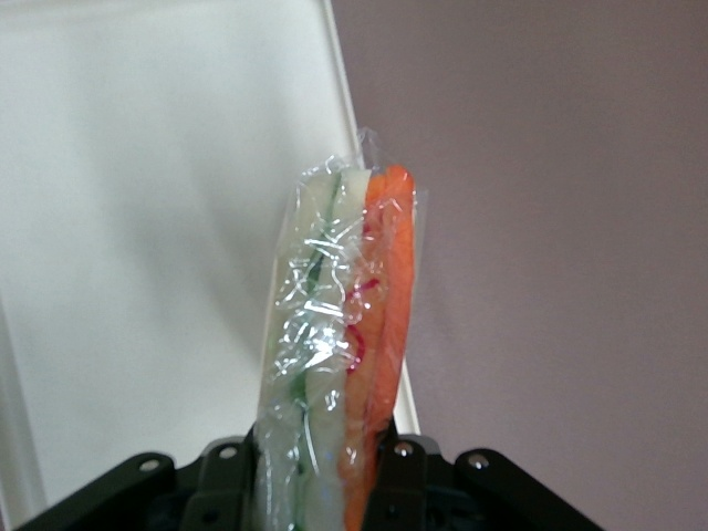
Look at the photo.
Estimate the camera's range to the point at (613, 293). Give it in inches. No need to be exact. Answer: Close to 12 in.
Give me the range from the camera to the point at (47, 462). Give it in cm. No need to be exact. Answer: It's roughly 28 cm from the lens.
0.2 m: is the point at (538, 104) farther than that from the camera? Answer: Yes
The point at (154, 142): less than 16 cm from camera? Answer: No
